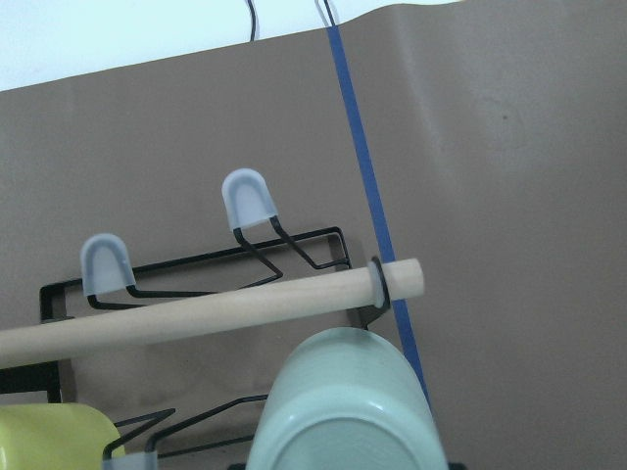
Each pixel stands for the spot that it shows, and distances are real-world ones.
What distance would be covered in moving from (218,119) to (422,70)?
175 mm

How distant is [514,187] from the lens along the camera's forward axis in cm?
35.4

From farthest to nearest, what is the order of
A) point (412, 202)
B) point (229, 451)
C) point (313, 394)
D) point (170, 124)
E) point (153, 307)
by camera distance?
point (170, 124)
point (412, 202)
point (229, 451)
point (153, 307)
point (313, 394)

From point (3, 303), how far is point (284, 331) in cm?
21.8

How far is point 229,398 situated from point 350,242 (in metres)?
0.144

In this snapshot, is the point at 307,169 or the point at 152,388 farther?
the point at 307,169

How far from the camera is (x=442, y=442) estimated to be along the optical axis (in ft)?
1.031

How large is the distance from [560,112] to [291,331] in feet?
0.912

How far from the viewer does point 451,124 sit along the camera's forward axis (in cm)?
36.9

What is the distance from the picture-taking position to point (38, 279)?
35.2 cm

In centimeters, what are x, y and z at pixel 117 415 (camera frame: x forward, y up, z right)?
(32.4, -12.8, -14.0)

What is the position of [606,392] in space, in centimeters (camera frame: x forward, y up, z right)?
(31.7, -10.9, 20.6)

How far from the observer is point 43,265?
0.354 metres

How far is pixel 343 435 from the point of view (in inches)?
4.86

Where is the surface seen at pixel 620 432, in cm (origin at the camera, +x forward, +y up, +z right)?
(31.1, -13.5, 21.1)

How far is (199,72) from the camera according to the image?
0.389 meters

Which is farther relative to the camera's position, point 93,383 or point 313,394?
point 93,383

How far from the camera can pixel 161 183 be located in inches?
14.45

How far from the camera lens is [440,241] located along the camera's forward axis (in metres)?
0.347

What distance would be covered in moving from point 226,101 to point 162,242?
0.425 feet

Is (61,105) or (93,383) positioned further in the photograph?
(61,105)

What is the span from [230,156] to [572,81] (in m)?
0.288

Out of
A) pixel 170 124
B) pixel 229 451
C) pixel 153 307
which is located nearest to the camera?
pixel 153 307
